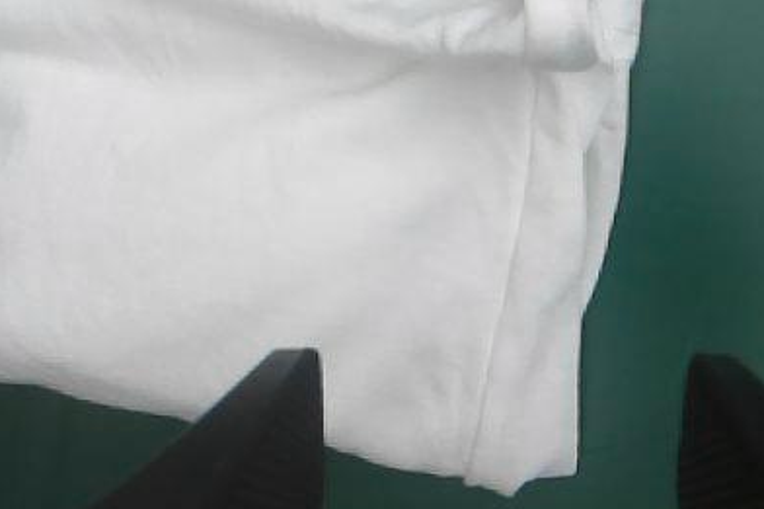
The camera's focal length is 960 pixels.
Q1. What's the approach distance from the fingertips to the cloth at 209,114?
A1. about 13.9 cm

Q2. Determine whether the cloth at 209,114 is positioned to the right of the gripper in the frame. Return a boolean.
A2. false

